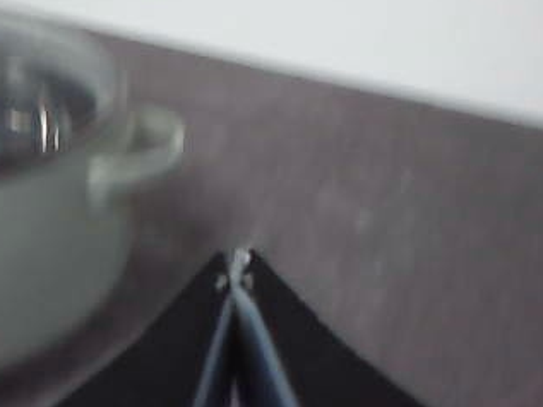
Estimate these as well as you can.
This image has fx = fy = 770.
**How do the point at (x=540, y=24) and the point at (x=259, y=303) compare, which is closer to the camera? Use a full sentence.**
Comparing how far the point at (x=540, y=24) and the point at (x=259, y=303) are from the camera, the nearer is the point at (x=259, y=303).

**How do the point at (x=151, y=397) and the point at (x=304, y=47) compare, which is closer to the camera? Use a full sentence.**
Comparing how far the point at (x=151, y=397) and the point at (x=304, y=47) are from the camera, the nearer is the point at (x=151, y=397).

**How do the point at (x=41, y=395) and the point at (x=202, y=55) compare, which is closer to the camera? Use a full sentence.**
Comparing how far the point at (x=41, y=395) and the point at (x=202, y=55) are from the camera, the nearer is the point at (x=41, y=395).

**Range to the point at (x=137, y=35)? Use a full sentence.**
The distance from the camera to the point at (x=137, y=35) is 34.9 inches.

